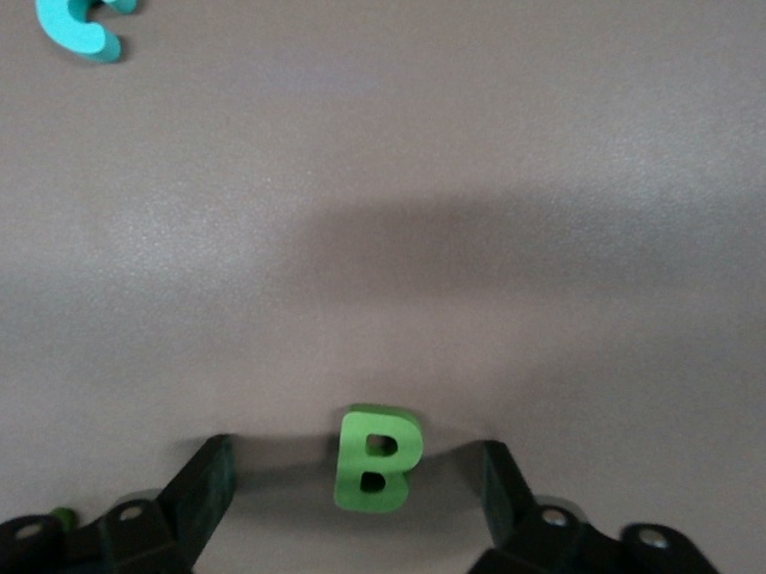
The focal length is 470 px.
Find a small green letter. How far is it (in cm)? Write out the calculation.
Pixel: (381, 437)
Edges: (373, 512), (385, 407)
Apparent size = sqrt((385 - 373)^2 + (512 - 407)^2) = 106 px
True size ≈ 3.3 cm
Distance from the camera = focal length * true size / apparent size = 470 * 3.3 / 106 = 14.6 cm
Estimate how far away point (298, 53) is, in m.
0.133
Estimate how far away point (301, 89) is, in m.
0.134
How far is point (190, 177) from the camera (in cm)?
13.7
